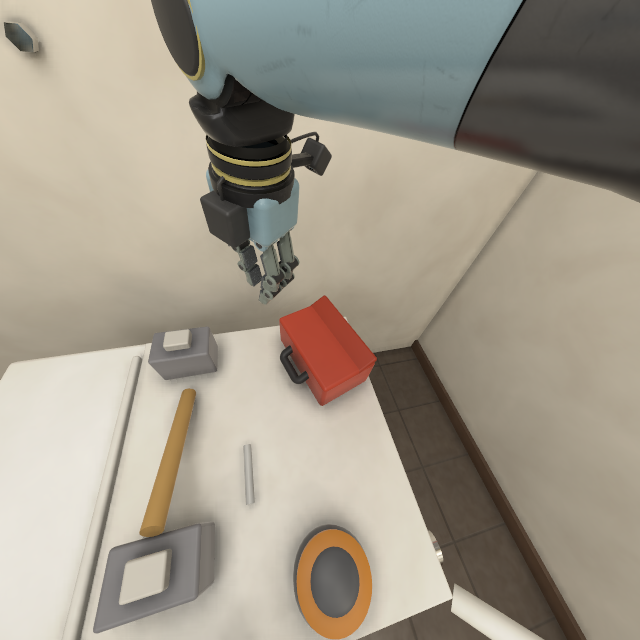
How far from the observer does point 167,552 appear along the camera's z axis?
1.075ft

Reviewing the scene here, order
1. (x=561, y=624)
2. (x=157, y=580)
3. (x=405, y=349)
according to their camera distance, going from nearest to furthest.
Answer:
(x=157, y=580), (x=561, y=624), (x=405, y=349)

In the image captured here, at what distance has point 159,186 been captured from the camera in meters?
0.631

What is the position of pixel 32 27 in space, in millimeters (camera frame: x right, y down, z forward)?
(-481, -489, 411)

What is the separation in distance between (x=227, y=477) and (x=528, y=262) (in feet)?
3.899

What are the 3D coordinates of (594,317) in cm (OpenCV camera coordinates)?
(85.2, -0.8, 76.2)

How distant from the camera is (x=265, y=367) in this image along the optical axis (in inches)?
24.52

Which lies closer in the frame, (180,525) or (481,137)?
(481,137)

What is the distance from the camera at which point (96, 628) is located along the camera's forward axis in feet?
0.971

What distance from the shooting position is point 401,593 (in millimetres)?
398

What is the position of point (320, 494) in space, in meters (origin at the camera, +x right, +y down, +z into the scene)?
(0.001, 0.334, 0.470)

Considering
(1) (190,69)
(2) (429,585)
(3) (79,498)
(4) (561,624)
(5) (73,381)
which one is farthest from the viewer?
(4) (561,624)

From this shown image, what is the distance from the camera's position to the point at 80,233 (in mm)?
674

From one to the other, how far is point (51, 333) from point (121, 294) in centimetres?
34.7

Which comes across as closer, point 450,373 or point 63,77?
point 63,77

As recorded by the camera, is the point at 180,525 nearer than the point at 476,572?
Yes

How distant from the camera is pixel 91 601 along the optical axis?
1.200 feet

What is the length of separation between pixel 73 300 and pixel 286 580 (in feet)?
3.339

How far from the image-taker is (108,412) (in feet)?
1.754

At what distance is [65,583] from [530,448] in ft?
4.662

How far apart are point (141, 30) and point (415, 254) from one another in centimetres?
97.1

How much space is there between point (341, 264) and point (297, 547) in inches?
33.20

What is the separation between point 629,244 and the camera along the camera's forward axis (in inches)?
26.38
